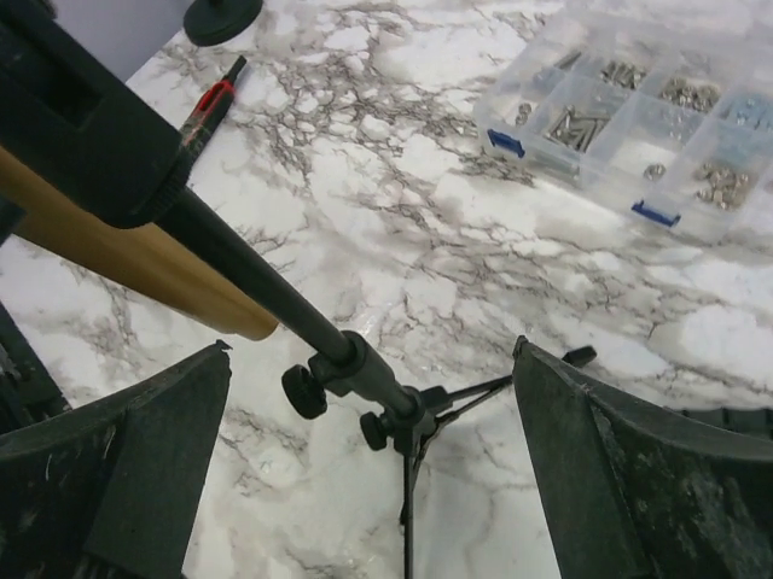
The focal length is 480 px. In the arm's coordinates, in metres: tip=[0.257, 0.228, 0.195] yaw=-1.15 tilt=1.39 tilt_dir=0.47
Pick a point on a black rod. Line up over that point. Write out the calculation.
Black rod: pixel (189, 222)
Spot straight below the gripper: (456, 455)
Error right in the picture: about -0.015 m
Error up in the picture: about 0.002 m
Picture right, in the arm's axes = (cos(yaw), sin(yaw)) = (cos(-1.15), sin(-1.15)) = (0.408, -0.913)
Picture up, in the arm's axes = (-sin(yaw), cos(yaw)) = (0.913, 0.408)
Move = error right * picture right + error up * picture up = -0.015 * (0.408, -0.913) + 0.002 * (0.913, 0.408) = (-0.004, 0.015) m
Goal = tip + move = (0.257, 0.228) + (-0.004, 0.015) = (0.253, 0.243) m
Distance to move = sqrt((-0.004)^2 + 0.015^2) = 0.016 m
Already lined up (within 0.02 m)? 0.016 < 0.02, so yes
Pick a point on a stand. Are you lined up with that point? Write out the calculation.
Stand: pixel (344, 367)
Spot straight below the gripper: (456, 455)
Error right in the picture: about -0.016 m
Error up in the picture: about 0.005 m
Picture right, in the arm's axes = (cos(yaw), sin(yaw)) = (cos(-1.15), sin(-1.15)) = (0.408, -0.913)
Picture up, in the arm's axes = (-sin(yaw), cos(yaw)) = (0.913, 0.408)
Move = error right * picture right + error up * picture up = -0.016 * (0.408, -0.913) + 0.005 * (0.913, 0.408) = (-0.002, 0.017) m
Goal = tip + move = (0.257, 0.228) + (-0.002, 0.017) = (0.255, 0.245) m
Distance to move = sqrt((-0.002)^2 + 0.017^2) = 0.017 m
Lined up (within 0.02 m)? 0.017 < 0.02, so yes
